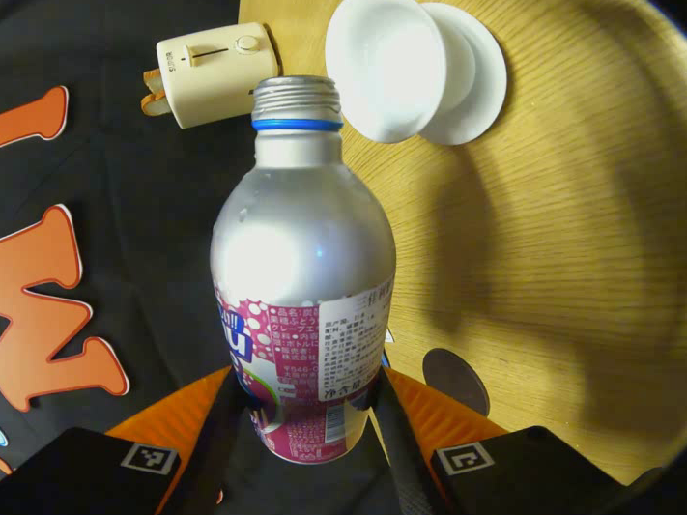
Operator: Is the gap between the camera and point <350, 368> smaller than 0.05 m? True or false?
Robot: false
Operator: Guess how far point <285, 399> is from the lens. Report lengths in meters. Round it.
Robot: 0.10 m
Operator: Camera-to-point <385, 295> range? Report lengths in meters. Round it.
Robot: 0.10 m
Operator: Is distance camera to point <315, 333> smaller than 0.04 m? True or false?
Robot: false
Operator: Distance from camera: which is greater, point <329, 193> or point <365, 469>?
Robot: point <365, 469>
Operator: Using depth, how far is point <350, 368> from point <501, 312>? Report lengths in meters. Round it.
Robot: 0.11 m
Operator: What's the z-distance of point <501, 312> from the camera? Report lengths in meters. Round it.
Robot: 0.16 m
